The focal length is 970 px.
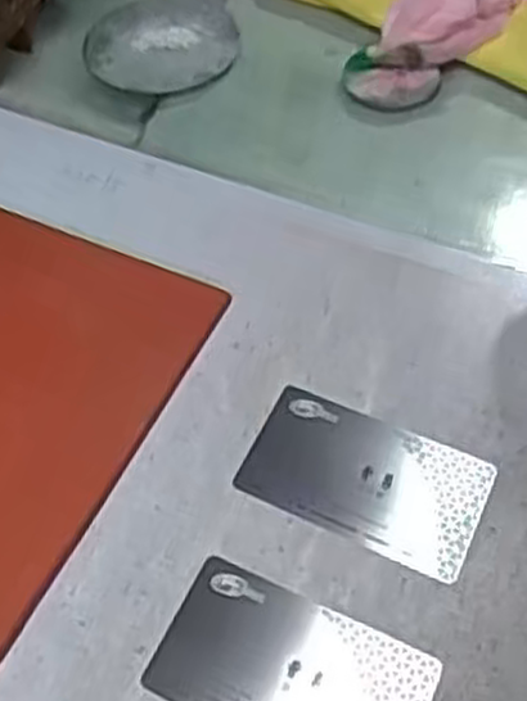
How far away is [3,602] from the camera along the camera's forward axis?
348 millimetres

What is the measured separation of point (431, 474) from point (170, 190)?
186mm

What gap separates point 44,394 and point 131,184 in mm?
118

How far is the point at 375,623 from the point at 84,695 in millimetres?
100

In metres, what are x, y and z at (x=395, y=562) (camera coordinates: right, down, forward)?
(0.047, 0.075, 0.352)

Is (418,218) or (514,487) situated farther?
(418,218)

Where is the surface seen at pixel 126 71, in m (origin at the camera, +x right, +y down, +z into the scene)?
(-0.075, -0.153, 0.518)

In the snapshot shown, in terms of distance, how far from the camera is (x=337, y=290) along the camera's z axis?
42.3 cm

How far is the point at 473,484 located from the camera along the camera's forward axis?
0.367 m

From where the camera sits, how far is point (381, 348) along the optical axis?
1.327 ft

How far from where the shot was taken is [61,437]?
0.389 m

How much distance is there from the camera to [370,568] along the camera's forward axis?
35.2 centimetres

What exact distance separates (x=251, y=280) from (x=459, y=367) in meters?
0.097

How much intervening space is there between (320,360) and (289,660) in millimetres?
121

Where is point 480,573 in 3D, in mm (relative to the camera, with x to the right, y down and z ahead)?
(76, 78, 350)

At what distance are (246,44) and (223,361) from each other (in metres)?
0.217

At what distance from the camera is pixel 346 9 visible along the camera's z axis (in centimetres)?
53.9

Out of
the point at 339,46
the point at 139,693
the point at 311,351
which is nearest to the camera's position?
the point at 139,693

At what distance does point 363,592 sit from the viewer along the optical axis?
0.347m

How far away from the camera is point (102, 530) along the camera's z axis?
14.30 inches

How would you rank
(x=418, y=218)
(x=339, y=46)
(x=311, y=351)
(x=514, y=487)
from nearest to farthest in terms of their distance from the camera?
(x=514, y=487)
(x=311, y=351)
(x=418, y=218)
(x=339, y=46)

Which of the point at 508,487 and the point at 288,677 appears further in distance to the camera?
the point at 508,487

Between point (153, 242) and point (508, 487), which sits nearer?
point (508, 487)
